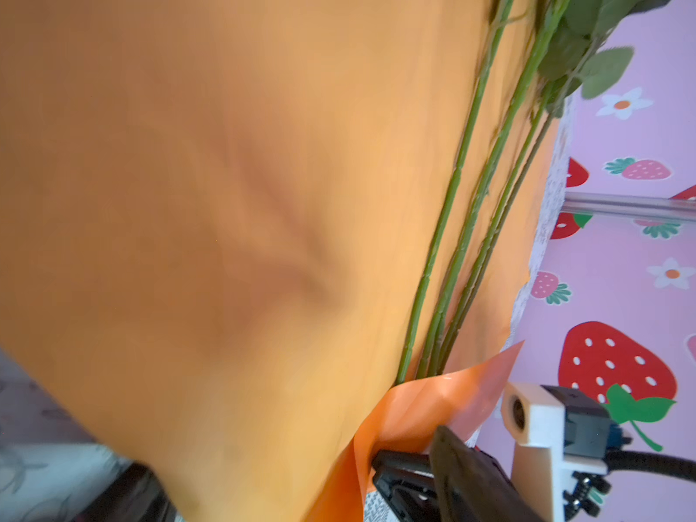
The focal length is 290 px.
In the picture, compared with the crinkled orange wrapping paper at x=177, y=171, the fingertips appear lower.
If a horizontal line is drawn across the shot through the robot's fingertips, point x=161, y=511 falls below it.
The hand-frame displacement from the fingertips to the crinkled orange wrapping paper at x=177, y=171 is 33 millimetres to the left, 76 millimetres up and 17 millimetres forward.
